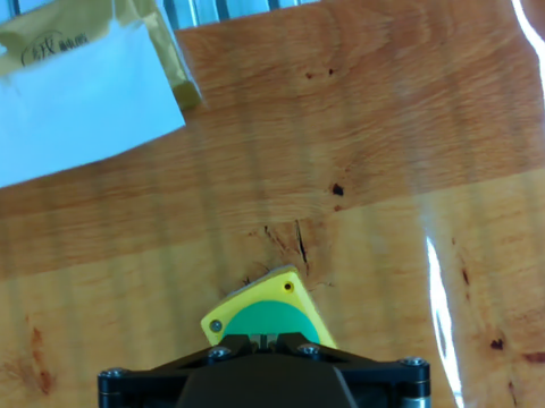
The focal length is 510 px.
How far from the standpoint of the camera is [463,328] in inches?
15.38

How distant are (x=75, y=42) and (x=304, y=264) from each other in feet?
0.74

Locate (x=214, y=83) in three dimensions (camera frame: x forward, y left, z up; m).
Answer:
(0.401, 0.046, 0.094)

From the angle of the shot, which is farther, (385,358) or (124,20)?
(385,358)

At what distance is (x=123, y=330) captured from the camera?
1.295 feet

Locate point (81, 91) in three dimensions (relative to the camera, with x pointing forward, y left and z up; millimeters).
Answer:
(343, 127, 75)

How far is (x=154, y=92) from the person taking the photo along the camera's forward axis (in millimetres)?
339

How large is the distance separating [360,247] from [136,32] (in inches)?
8.75

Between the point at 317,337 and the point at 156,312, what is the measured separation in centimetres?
14.7

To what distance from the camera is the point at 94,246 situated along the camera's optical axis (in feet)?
1.30

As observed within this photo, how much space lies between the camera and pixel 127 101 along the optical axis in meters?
0.34

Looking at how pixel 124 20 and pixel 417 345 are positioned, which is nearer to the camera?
pixel 124 20

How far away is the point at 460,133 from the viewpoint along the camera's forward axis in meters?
0.40

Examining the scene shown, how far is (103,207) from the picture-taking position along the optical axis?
39.8 centimetres

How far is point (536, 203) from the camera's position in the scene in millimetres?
393

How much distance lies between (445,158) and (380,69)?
0.08m

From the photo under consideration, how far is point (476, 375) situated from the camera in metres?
0.39

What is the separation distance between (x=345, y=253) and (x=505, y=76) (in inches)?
7.18

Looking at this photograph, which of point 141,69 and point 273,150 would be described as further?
point 273,150

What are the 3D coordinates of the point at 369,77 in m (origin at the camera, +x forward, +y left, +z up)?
(0.399, -0.075, 0.098)

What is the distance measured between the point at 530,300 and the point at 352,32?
0.807ft

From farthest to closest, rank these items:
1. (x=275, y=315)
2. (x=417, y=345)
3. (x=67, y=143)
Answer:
(x=417, y=345) > (x=67, y=143) > (x=275, y=315)

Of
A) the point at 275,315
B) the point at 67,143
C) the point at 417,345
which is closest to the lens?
the point at 275,315
